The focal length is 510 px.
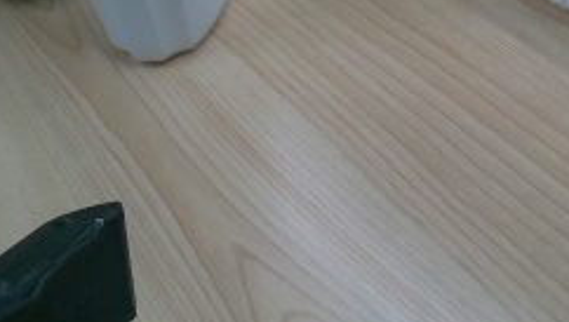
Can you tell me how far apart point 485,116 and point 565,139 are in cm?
3.3

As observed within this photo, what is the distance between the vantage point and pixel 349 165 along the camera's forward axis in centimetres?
19.9

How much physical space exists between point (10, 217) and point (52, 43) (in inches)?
3.97

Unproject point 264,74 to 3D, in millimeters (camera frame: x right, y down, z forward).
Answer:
(-8, -39, 236)

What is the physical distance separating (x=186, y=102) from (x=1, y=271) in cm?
16.8

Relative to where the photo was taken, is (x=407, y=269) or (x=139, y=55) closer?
(x=407, y=269)

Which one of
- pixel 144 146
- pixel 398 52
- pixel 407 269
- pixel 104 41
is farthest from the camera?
pixel 104 41

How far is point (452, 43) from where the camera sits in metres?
0.236

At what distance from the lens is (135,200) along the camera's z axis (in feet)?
0.655

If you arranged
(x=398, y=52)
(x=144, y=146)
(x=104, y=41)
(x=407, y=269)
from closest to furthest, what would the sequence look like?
(x=407, y=269) < (x=144, y=146) < (x=398, y=52) < (x=104, y=41)

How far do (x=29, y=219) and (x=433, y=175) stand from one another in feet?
0.502

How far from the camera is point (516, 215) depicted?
0.177m

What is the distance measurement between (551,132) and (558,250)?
0.180 feet

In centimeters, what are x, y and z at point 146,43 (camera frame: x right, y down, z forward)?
(-6.0, -5.2, 23.7)

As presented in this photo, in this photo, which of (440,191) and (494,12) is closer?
(440,191)

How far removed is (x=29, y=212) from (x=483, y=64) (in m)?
0.198

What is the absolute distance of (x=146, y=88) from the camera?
0.779 feet

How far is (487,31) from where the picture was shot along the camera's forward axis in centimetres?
24.0

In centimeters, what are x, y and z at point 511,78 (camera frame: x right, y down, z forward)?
(10.0, -3.7, 21.9)

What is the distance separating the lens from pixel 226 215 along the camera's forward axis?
0.626 ft

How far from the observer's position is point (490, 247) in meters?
0.170

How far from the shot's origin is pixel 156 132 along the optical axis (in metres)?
0.220

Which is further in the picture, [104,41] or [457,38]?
[104,41]
